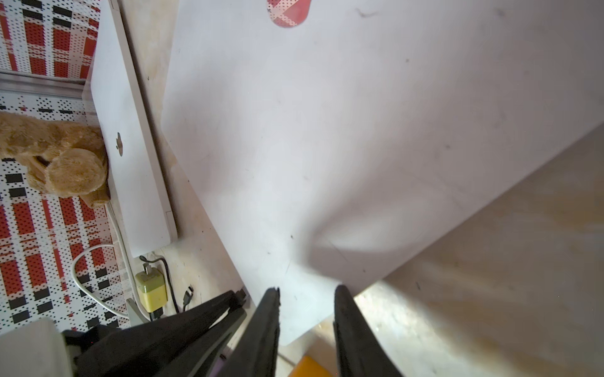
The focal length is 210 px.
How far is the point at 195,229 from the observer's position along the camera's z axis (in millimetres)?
222

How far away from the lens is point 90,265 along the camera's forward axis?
1.847ft

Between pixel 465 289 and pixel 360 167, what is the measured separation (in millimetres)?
59

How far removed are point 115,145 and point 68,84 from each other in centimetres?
42.0

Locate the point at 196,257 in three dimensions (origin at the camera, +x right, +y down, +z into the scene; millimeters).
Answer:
(-118, 73, 231)

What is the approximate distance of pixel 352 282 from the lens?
0.09 m

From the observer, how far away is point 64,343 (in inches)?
5.28

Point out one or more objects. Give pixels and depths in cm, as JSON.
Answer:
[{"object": "laptop", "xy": [129, 151], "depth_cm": 28.7}]

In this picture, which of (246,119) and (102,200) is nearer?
(246,119)

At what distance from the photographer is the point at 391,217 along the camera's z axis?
0.08 meters

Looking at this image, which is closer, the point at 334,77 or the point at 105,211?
the point at 334,77

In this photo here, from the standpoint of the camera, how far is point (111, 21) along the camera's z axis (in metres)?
0.26

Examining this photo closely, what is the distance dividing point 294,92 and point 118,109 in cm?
32.4

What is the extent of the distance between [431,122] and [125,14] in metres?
0.38

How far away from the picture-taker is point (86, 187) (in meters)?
0.35

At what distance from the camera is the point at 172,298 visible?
0.31 m

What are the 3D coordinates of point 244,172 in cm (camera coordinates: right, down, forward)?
(-3.6, -0.7, 12.8)

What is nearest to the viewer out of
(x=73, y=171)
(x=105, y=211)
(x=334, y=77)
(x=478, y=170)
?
(x=478, y=170)
